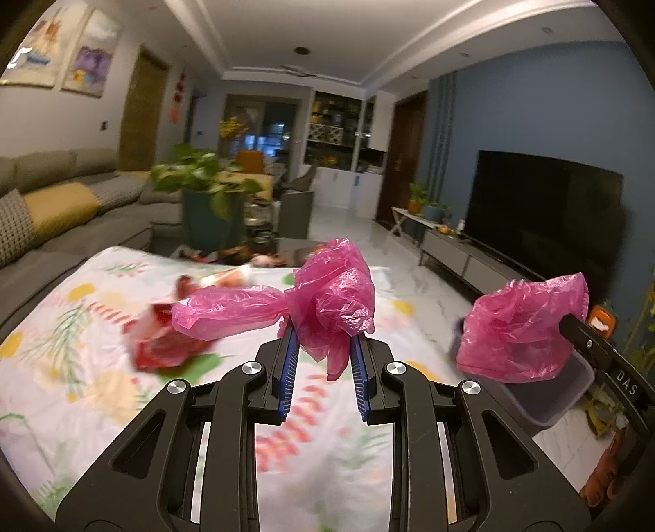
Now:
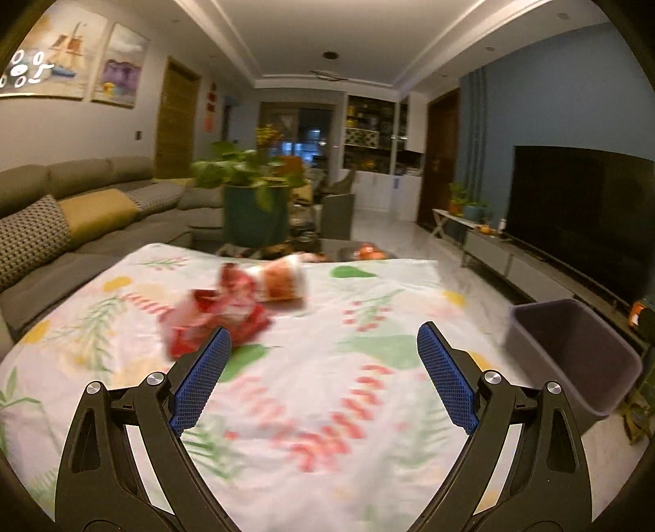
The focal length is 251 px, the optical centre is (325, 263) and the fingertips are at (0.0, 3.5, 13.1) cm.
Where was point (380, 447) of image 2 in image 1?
[325, 449]
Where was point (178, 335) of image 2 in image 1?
[141, 347]
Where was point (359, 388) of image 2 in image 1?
[306, 396]
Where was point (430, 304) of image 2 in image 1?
[378, 314]
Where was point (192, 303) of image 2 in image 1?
[152, 317]
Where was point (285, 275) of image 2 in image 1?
[237, 286]
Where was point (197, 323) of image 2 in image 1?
[157, 335]
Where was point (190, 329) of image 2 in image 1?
[151, 341]
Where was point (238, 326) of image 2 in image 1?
[194, 339]
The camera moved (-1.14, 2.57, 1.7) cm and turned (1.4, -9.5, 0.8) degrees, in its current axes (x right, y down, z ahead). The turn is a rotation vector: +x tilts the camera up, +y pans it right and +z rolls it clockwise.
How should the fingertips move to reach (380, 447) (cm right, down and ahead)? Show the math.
In image 1: (325, 449)
Lens distortion: too large to triangulate
Depth by eye: about 14.9 cm
Right of the camera: about 4.1 cm
Down from the camera: about 13.9 cm
From the fingertips = (right, down, depth) - fingertips = (4.1, 13.9, 14.9) - (0.0, 3.5, 13.1) = (4.1, 10.4, 1.8) cm
Would the fingertips close on that exact spot? no
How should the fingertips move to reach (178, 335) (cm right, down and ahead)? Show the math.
In image 1: (141, 347)
Lens distortion: too large to triangulate
Depth by eye: about 21.8 cm
Right of the camera: about -15.1 cm
Down from the camera: about 7.4 cm
From the fingertips = (right, down, depth) - fingertips = (-15.1, 7.4, 21.8) - (0.0, 3.5, 13.1) = (-15.1, 3.9, 8.7) cm
Would the fingertips close on that exact spot? no
